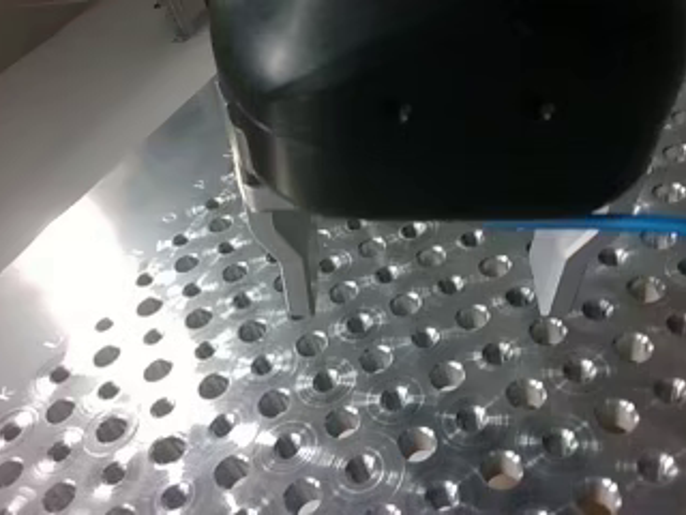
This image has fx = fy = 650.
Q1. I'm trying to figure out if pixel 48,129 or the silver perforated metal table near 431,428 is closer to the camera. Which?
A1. The silver perforated metal table near 431,428.

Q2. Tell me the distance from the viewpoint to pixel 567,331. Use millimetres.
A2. 162 millimeters.

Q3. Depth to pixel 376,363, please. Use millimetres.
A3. 170 millimeters.

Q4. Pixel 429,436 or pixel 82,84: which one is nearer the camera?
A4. Pixel 429,436.

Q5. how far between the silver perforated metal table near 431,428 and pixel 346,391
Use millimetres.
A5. 25 millimeters.

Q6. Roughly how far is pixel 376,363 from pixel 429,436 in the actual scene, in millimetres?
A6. 27 millimeters.

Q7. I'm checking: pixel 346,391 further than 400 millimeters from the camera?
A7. Nope.

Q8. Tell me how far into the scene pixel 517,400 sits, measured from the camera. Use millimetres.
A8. 152 millimeters.

